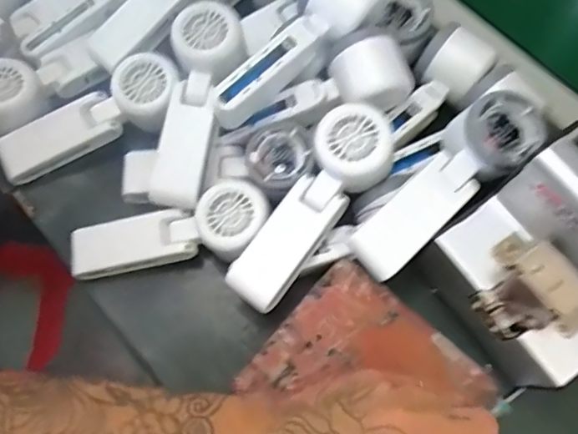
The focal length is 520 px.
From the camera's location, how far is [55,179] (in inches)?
18.13

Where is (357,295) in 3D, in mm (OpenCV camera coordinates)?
(52, 58, 387)

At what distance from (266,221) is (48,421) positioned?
0.622 feet

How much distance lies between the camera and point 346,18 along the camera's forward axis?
16.67 inches

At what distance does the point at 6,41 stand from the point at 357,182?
34.2cm

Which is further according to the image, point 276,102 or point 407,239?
point 276,102

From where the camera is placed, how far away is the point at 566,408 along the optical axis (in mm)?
397

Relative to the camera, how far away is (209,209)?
398 millimetres

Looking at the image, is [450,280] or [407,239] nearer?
[407,239]

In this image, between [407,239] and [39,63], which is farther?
[39,63]

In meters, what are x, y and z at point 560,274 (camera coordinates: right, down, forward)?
(0.171, 0.036, 0.325)

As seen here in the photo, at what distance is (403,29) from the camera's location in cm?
45.6

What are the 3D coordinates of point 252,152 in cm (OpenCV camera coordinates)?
(-2.9, -5.2, 41.8)

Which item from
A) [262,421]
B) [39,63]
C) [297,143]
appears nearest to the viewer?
[262,421]

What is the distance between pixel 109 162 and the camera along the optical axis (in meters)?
0.467

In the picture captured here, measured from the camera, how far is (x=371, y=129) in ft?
1.235

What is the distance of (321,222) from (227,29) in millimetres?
176

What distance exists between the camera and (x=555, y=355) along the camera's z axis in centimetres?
33.5

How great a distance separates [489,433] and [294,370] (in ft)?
0.453

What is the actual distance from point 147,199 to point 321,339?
0.184 metres

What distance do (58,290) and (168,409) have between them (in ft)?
3.232

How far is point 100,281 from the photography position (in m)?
0.425

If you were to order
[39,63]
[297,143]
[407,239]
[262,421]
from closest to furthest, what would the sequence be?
[262,421] → [407,239] → [297,143] → [39,63]
